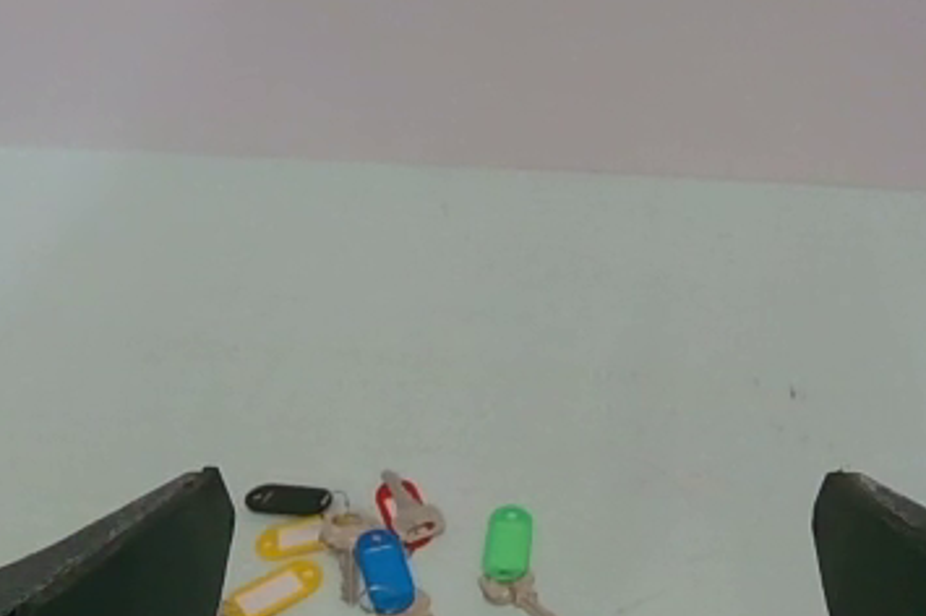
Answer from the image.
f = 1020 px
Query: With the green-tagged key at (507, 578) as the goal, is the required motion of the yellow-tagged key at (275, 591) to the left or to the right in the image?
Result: Right.
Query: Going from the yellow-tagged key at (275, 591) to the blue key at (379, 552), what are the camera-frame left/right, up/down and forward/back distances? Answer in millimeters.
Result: 49 millimeters right; 17 millimeters up; 10 millimeters forward.
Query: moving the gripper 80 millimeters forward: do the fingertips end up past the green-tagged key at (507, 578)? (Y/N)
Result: N.
